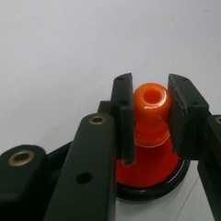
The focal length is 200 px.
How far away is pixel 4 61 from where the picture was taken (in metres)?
0.180

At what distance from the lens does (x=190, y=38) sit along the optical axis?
0.205 m

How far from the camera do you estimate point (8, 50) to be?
0.189 meters

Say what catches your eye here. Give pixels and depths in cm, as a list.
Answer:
- red stamp (150, 168): 11.5 cm

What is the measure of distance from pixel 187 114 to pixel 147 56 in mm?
124

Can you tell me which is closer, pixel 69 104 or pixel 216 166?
pixel 216 166

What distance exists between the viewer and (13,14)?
219 millimetres

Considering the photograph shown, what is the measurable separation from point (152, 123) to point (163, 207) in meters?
0.053

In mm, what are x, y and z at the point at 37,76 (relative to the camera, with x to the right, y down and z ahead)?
(-58, -27, 171)

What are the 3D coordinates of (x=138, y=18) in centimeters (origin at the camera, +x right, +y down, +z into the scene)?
(3.2, -10.5, 22.4)

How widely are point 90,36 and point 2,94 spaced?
0.316ft

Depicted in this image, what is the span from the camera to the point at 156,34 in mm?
207

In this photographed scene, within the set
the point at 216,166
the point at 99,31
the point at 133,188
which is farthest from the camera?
the point at 99,31

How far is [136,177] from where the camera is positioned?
0.368 ft

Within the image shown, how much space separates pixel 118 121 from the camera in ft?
0.256

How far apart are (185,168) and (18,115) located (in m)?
0.118

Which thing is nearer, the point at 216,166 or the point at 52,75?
the point at 216,166

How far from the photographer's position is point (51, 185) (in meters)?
0.065
